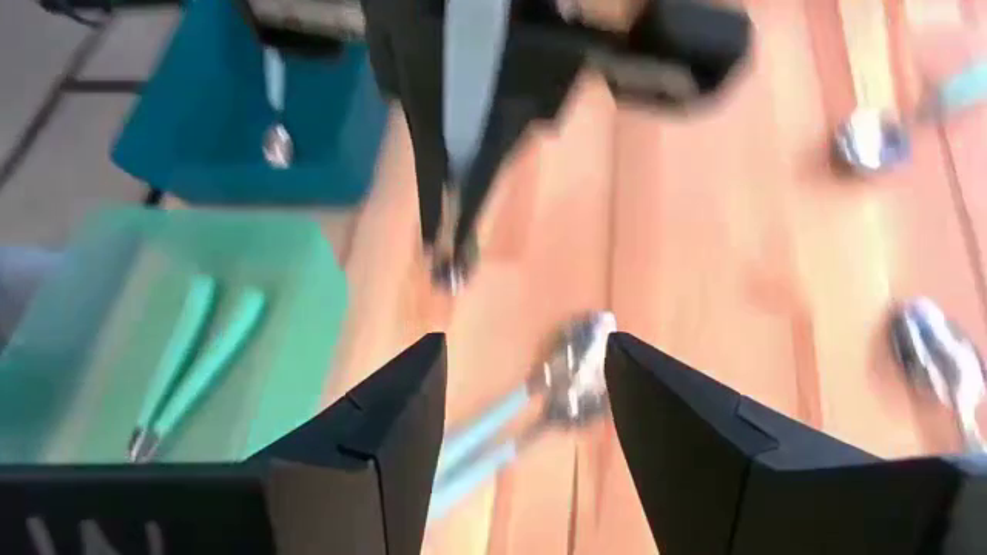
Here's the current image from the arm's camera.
Input: if the hand moves 70 mm straight ahead, does it still fall short of the pale blue handle at (481, 432)
Return a boolean.
Output: true
Input: I need to line up with the pale blue handle at (481, 432). How far sideways? Tell me briefly.
Output: Looks like 17 mm to the left.
Input: As viewed from the wrist camera, by how much is the pale blue handle at (481, 432) above or below the gripper's line? Answer in a sentence.
Output: It's 137 mm down.
